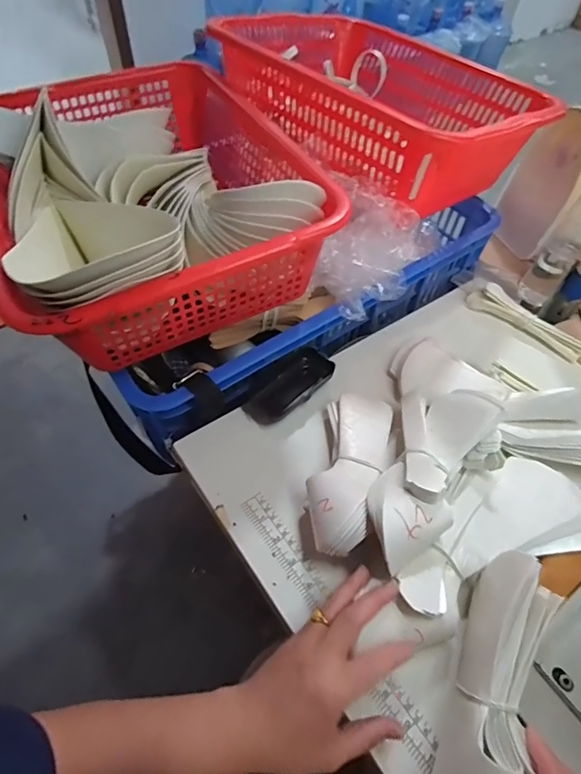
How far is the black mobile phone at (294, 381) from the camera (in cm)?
52.2
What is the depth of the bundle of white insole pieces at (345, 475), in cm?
44.7
